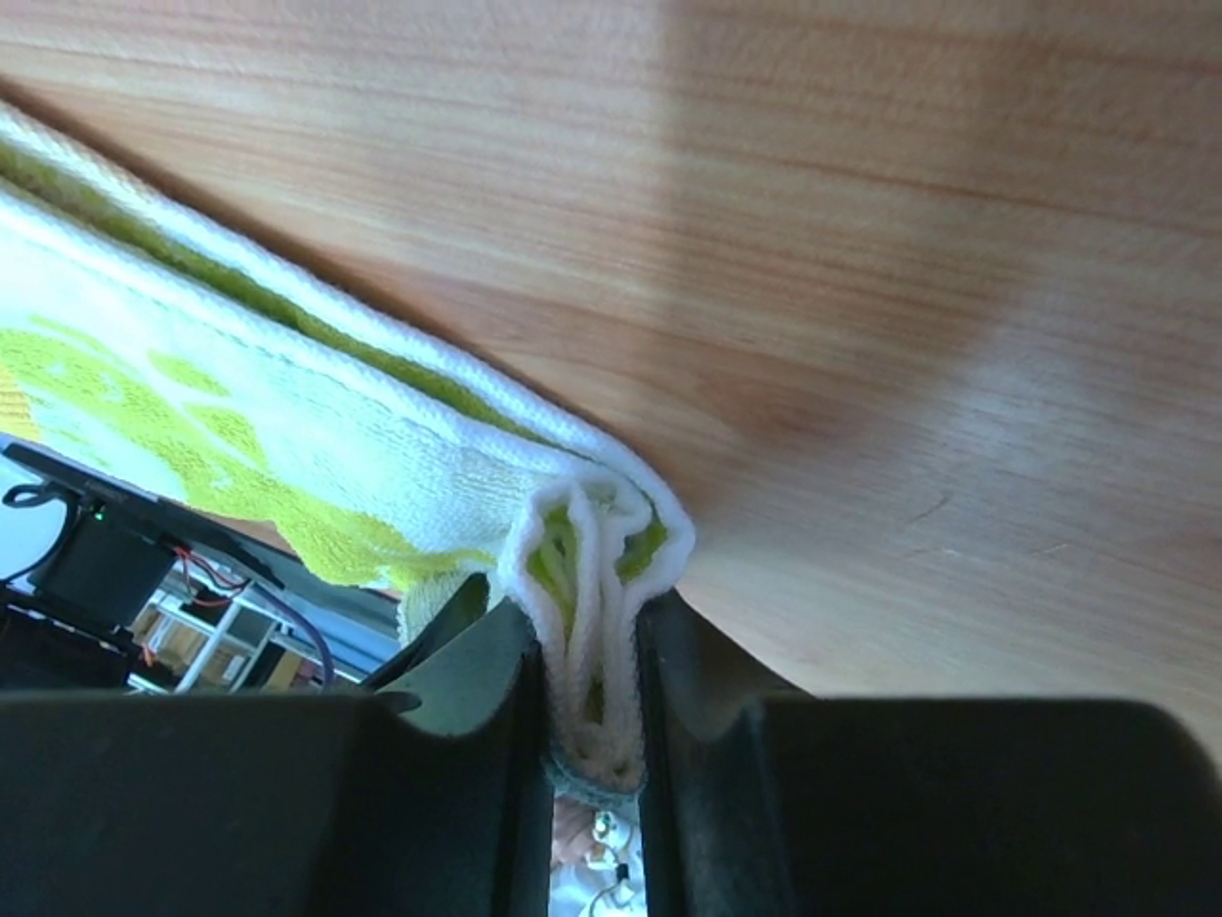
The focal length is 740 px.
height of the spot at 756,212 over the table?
0.0 centimeters.

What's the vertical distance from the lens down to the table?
4.7 centimeters.

